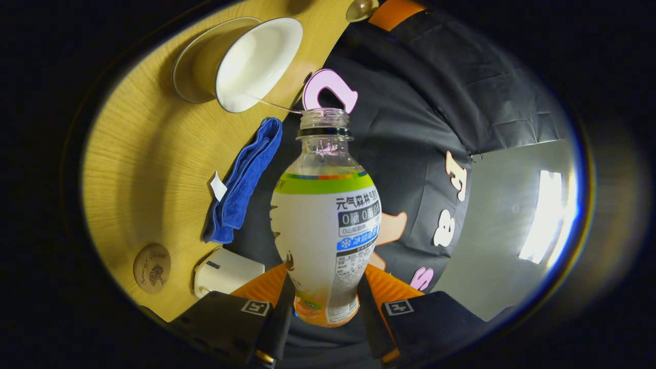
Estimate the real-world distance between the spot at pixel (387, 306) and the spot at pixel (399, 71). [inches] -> roughly 43.6 in
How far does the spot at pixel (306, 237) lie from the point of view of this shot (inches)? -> roughly 2.8 in
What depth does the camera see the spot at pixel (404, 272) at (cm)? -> roughly 75.9 cm
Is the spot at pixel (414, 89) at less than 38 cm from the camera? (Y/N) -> N
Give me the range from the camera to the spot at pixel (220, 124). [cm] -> roughly 21.3 cm
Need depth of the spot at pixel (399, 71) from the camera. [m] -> roughly 0.670 m
